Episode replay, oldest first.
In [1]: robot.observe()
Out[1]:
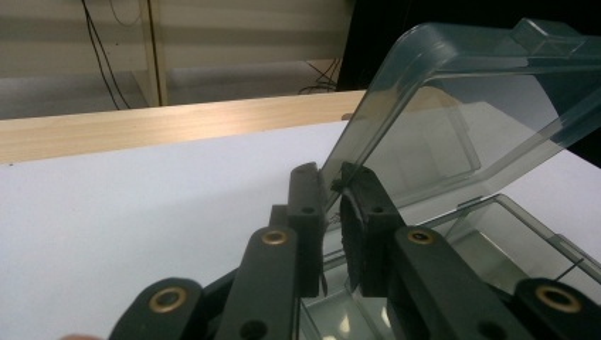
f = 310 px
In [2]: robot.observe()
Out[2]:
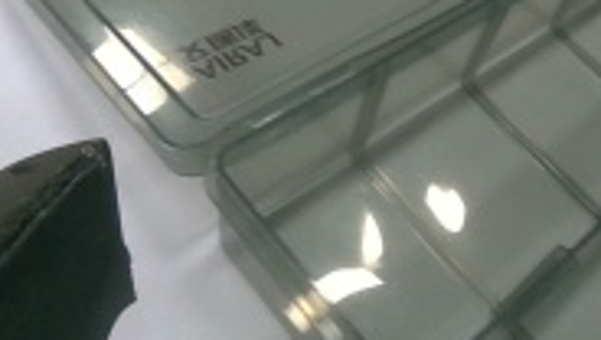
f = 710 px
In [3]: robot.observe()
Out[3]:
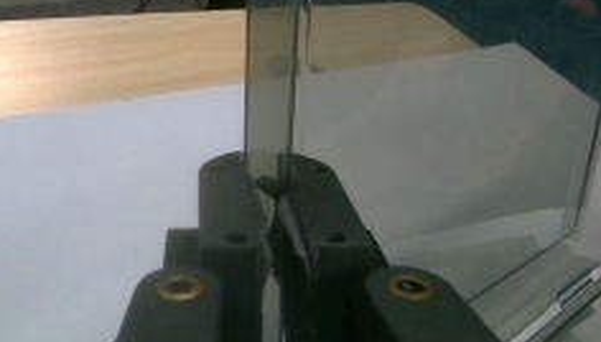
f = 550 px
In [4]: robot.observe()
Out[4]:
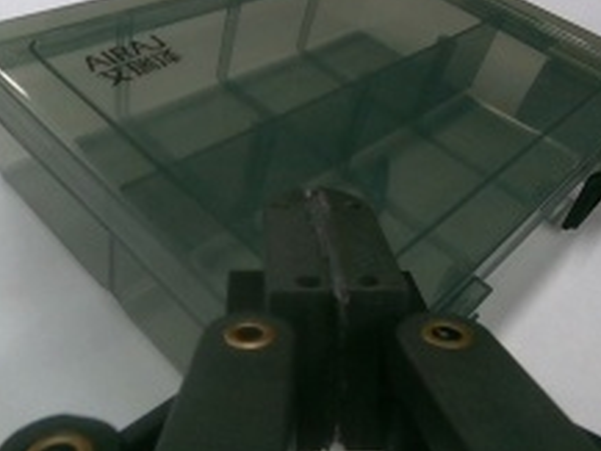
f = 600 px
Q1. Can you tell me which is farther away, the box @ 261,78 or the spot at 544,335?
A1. box @ 261,78

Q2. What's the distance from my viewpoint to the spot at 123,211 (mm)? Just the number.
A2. 128

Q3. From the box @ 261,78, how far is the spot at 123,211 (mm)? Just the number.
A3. 138

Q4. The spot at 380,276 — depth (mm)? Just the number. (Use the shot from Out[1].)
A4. 76

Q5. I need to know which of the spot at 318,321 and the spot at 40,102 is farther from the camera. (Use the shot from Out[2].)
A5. spot at 40,102

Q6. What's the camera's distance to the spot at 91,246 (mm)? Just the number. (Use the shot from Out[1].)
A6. 189

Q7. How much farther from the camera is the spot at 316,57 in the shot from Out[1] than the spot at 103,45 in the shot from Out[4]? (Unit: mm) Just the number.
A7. 1570

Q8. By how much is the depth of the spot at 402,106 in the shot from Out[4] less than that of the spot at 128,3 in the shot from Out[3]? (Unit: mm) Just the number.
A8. 1427

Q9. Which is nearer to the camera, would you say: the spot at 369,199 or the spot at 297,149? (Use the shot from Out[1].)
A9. spot at 369,199

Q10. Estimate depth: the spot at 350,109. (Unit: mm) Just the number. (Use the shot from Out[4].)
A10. 203

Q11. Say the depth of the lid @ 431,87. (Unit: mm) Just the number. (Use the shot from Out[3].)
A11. 184

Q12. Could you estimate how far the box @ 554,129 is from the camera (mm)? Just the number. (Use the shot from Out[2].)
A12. 224

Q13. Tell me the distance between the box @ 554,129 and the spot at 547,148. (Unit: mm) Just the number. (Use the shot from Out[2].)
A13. 9

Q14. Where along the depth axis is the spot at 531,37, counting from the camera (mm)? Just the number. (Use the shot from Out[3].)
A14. 207

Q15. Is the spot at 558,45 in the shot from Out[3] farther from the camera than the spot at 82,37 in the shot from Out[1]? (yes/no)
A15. No

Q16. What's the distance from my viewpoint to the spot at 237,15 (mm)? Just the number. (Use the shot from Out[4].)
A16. 225

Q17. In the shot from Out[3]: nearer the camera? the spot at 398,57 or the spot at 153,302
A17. spot at 153,302

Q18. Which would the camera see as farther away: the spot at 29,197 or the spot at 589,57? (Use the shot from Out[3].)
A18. spot at 589,57

